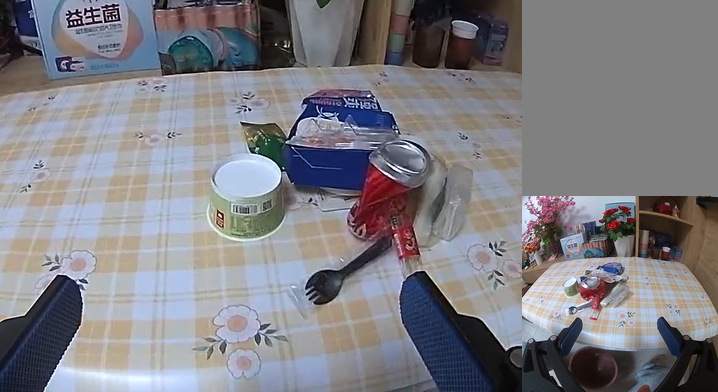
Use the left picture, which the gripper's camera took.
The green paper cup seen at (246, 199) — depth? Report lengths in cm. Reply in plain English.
Around 37.4 cm.
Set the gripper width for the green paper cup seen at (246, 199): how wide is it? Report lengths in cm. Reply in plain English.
roughly 7.6 cm
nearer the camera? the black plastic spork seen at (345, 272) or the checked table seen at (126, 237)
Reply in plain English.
I'd say the black plastic spork.
